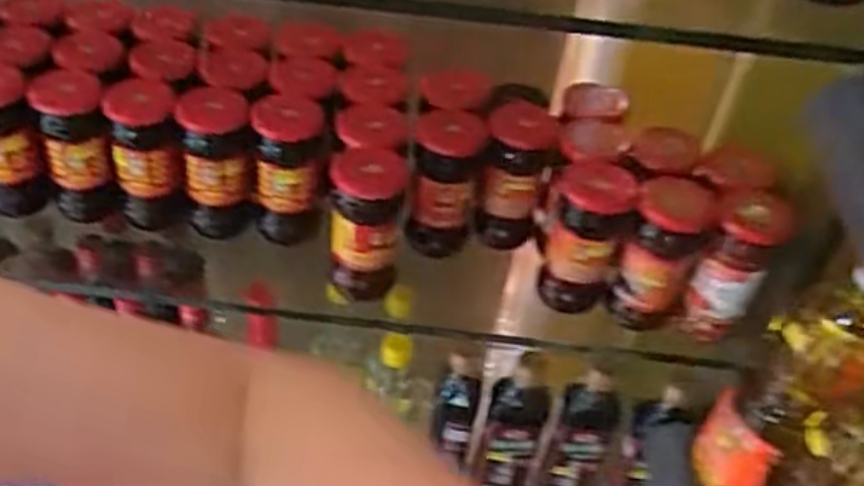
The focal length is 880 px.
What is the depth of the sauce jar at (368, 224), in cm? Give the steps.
Edges: (369, 149), (367, 301)
Physical size ≈ 13.9 cm
Size in pixels = √((369 - 367)² + (301 - 149)²) = 152 px
Depth = focal length · physical size / size in pixels = 880 · 13.9 / 152 = 80.5 cm
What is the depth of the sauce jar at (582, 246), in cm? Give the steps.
Edges: (606, 162), (556, 312)
Physical size ≈ 14.7 cm
Size in pixels = √((606 - 556)² + (312 - 162)²) = 158 px
Depth = focal length · physical size / size in pixels = 880 · 14.7 / 158 = 81.9 cm
